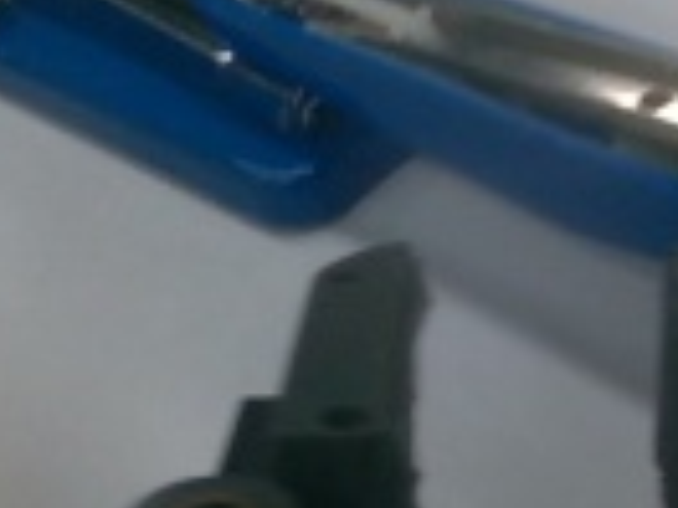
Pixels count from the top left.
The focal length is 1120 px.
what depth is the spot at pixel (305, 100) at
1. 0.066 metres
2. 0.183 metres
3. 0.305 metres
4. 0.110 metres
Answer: 2
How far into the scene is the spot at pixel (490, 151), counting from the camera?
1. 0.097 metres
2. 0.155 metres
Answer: 2
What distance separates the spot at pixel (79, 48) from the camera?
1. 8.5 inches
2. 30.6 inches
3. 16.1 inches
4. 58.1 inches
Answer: 1
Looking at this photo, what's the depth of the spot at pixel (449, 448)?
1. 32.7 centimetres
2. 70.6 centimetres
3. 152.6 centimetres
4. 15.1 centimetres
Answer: 4
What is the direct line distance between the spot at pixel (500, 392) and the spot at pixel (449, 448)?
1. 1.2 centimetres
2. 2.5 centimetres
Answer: 1
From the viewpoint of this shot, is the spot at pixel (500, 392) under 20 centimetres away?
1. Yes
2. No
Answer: 1
